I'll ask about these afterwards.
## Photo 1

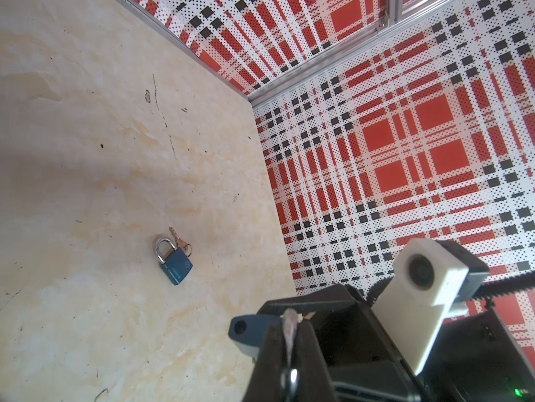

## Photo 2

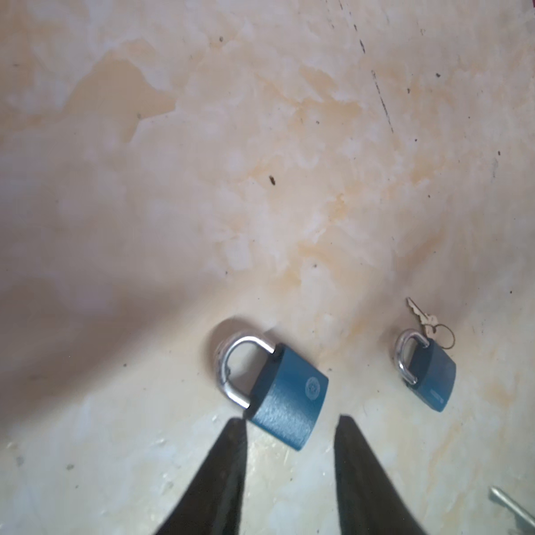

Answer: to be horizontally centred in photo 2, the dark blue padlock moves left.
